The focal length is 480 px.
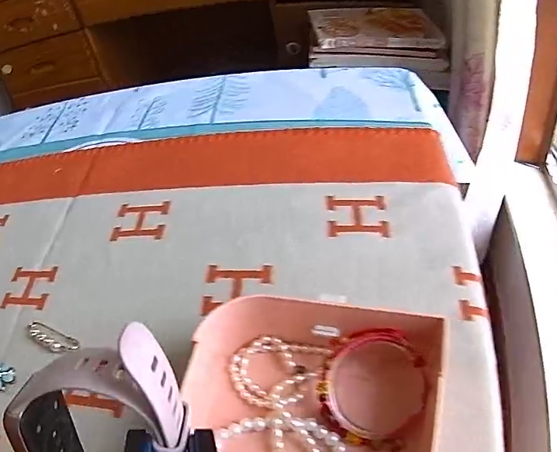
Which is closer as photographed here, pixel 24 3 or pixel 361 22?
pixel 361 22

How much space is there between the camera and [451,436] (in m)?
0.24

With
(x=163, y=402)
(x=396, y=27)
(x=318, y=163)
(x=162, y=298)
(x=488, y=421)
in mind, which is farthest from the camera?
(x=396, y=27)

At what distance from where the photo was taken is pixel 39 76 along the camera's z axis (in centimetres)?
122.4

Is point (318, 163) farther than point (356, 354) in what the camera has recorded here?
Yes

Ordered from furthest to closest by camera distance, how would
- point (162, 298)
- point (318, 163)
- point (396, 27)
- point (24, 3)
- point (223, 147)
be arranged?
1. point (24, 3)
2. point (396, 27)
3. point (223, 147)
4. point (318, 163)
5. point (162, 298)

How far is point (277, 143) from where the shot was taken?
0.43 metres

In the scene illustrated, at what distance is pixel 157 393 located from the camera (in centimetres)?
10.5

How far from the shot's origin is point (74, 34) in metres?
1.13

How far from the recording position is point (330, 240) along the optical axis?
0.34 m

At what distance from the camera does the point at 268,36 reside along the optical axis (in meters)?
1.21

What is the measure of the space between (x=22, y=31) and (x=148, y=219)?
1.09 metres

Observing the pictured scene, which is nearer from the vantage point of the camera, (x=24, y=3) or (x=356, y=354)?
(x=356, y=354)

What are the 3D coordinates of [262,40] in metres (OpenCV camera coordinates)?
(-0.021, -0.502, 1.218)

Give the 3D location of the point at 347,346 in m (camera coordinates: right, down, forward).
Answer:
(0.039, 0.064, 0.253)

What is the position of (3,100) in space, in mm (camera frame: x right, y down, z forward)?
(-867, -457, 1343)

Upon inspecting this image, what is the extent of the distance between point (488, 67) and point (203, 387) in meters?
0.63

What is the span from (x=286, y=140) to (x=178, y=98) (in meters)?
0.16

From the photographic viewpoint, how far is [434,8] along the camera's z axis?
0.94 m

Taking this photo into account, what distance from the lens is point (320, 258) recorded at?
334 millimetres

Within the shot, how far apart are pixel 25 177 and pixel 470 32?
2.078ft

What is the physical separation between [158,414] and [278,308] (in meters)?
0.16

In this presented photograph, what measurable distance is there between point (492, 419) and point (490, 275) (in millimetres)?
801
